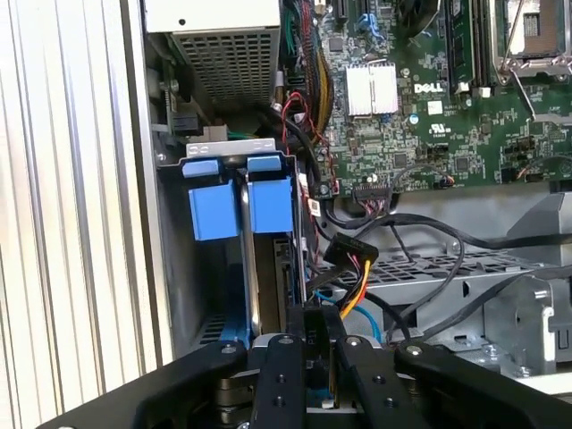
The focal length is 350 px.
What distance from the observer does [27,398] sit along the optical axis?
1.094 ft

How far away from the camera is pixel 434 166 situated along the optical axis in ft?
1.055

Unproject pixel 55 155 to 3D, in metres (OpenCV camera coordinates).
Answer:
(-0.214, -0.058, 0.324)

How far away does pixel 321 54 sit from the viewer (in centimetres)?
24.5

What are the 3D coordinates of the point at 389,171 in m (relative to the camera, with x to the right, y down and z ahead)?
(0.093, -0.043, 0.322)

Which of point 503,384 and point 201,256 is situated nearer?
point 503,384

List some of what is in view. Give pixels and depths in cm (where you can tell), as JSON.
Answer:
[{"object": "black connector", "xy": [353, 259]}, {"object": "green circuit board", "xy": [429, 117], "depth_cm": 32.1}]

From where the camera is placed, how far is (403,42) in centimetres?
31.7

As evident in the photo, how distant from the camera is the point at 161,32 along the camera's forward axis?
164 millimetres

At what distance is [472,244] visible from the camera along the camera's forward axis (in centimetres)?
31.9

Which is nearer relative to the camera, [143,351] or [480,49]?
[480,49]

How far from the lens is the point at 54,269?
329mm

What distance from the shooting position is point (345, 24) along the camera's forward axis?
12.32 inches

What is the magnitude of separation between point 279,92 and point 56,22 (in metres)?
0.214

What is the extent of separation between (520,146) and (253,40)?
0.278m

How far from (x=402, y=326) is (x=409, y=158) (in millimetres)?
160

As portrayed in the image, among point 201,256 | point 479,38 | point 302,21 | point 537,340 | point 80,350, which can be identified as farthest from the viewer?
point 80,350

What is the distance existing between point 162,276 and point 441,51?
12.15 inches
